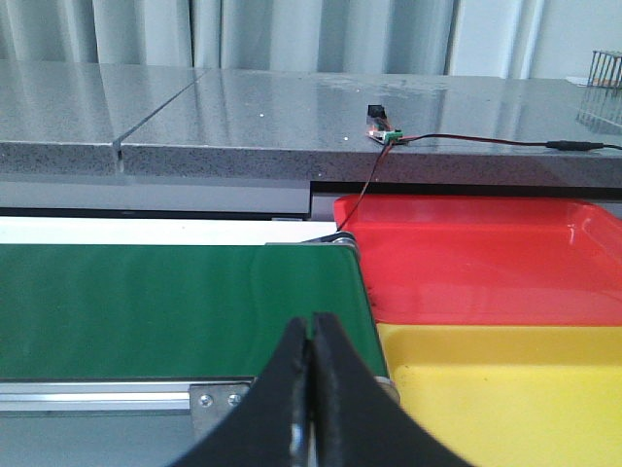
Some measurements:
Prompt: Can you tell how far the point at (61, 439) is from the camera? In cm, please. A rough figure will do.
Response: 28 centimetres.

Prompt: Estimate how far from the lens the point at (227, 298) is. In cm, please. A rough figure will do.
Response: 33 centimetres.

Prompt: Distance from camera to the point at (466, 406) minus distance to the point at (188, 440): what is it? In cm, please. A rough figure will do.
Response: 5 centimetres.

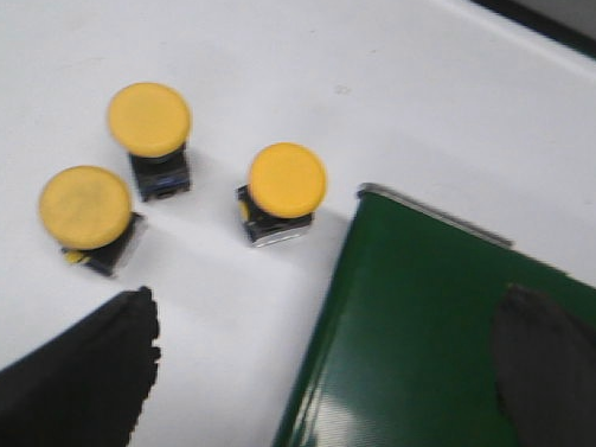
Prompt: Can you tell how far the point at (190, 16) is from the camera? In cm, please. A rough figure will do.
Response: 38 centimetres.

Prompt: Estimate how far from the lens the point at (344, 85) is. In cm, please. A rough figure will do.
Response: 38 centimetres.

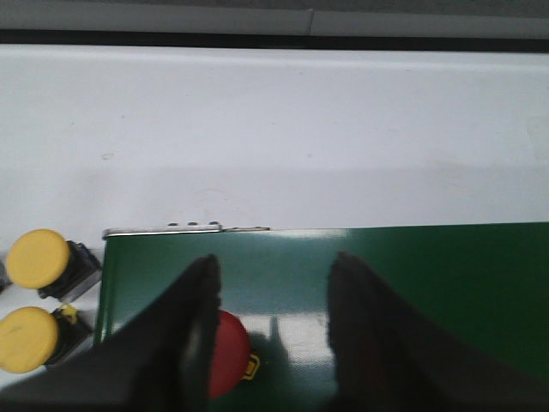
Prompt: Can you tell how far the point at (171, 29) is from the camera? In cm, please. A rough figure will do.
Response: 41 centimetres.

Prompt: Estimate how far from the lens the point at (124, 28) is. In cm, please. A rough figure will do.
Response: 40 centimetres.

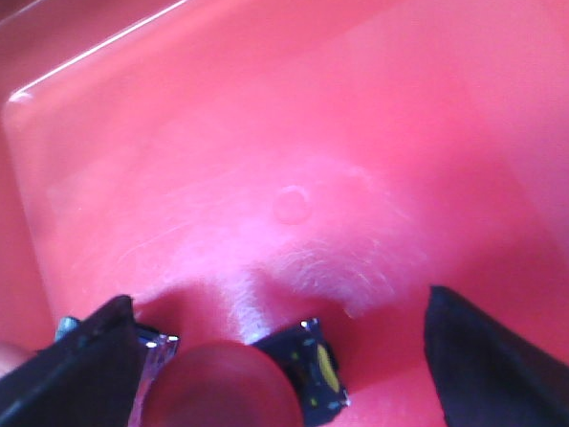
Prompt: Can you tell how far the point at (358, 90) is from the camera? In cm, please. A rough figure will do.
Response: 19 centimetres.

Prompt: Estimate how far from the lens the point at (177, 227) is. In cm, please. A rough figure will do.
Response: 20 centimetres.

